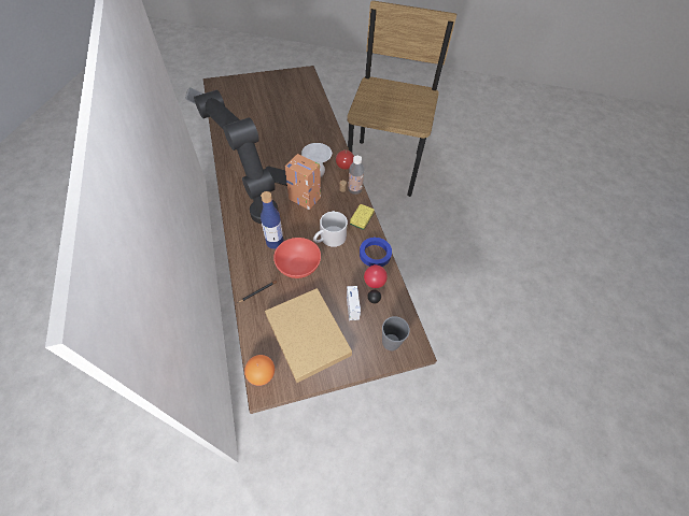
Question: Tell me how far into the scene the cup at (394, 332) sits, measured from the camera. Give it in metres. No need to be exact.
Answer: 1.2

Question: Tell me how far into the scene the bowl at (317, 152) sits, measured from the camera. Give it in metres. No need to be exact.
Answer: 1.6

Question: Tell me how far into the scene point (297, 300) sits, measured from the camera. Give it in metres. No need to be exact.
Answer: 1.2

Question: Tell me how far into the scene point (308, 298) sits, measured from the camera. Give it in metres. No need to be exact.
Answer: 1.2

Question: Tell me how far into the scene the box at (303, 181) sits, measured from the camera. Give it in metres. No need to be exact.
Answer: 1.3

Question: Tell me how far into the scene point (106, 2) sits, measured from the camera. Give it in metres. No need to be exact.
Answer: 1.1

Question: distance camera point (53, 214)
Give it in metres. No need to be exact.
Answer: 2.2

